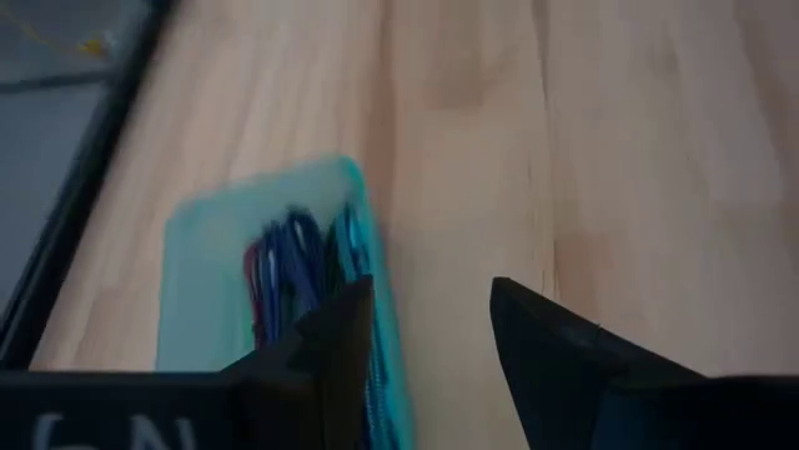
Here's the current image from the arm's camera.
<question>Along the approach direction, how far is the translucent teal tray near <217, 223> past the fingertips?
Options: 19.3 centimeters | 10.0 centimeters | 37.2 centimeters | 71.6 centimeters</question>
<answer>19.3 centimeters</answer>
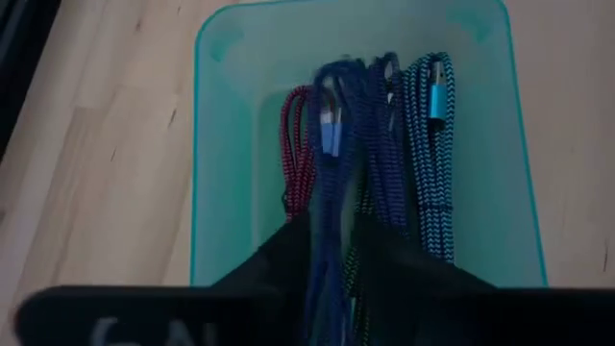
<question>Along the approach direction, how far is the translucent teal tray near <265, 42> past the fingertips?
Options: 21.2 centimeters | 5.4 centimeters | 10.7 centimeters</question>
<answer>10.7 centimeters</answer>
